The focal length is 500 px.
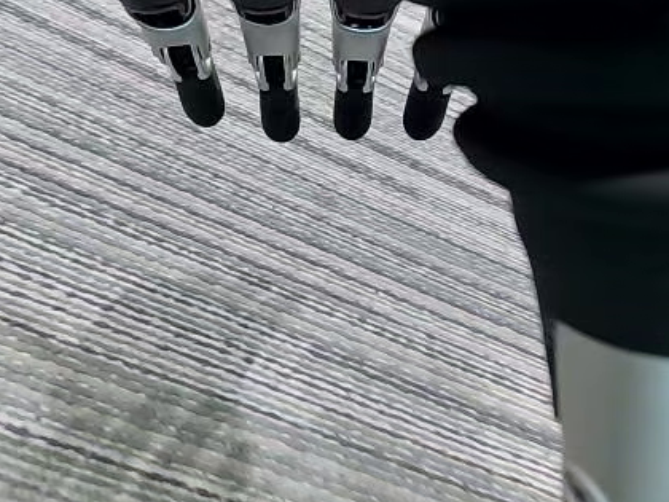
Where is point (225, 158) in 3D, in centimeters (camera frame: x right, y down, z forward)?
(-7.2, -6.1, 32.3)

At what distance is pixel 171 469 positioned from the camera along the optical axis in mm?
211

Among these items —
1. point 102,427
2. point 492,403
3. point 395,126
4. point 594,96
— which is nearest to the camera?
point 594,96

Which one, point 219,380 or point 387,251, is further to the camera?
point 387,251

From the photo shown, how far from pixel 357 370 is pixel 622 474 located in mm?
206

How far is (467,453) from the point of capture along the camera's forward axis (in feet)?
0.900

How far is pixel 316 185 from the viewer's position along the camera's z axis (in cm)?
34.4

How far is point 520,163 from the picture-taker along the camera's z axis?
0.061m

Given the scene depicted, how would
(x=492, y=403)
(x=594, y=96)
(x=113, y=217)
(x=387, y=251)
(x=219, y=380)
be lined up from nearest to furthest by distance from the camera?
1. (x=594, y=96)
2. (x=219, y=380)
3. (x=113, y=217)
4. (x=492, y=403)
5. (x=387, y=251)

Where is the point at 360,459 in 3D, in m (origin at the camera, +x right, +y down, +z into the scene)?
(0.012, 0.101, 0.248)

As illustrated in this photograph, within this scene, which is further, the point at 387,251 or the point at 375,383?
the point at 387,251

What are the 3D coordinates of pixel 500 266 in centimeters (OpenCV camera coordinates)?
(12.1, 1.1, 37.2)

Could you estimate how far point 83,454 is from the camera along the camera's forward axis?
0.660ft

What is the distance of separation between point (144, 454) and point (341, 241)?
0.557 ft

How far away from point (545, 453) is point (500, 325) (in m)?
0.079

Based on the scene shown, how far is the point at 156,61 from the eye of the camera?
0.347 meters

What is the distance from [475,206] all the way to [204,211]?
0.218 meters

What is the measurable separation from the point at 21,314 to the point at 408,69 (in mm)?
397

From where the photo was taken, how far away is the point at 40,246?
24.0cm

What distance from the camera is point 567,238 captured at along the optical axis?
0.062 metres

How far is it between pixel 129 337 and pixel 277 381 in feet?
0.248

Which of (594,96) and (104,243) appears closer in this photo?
(594,96)

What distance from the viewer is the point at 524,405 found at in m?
0.307
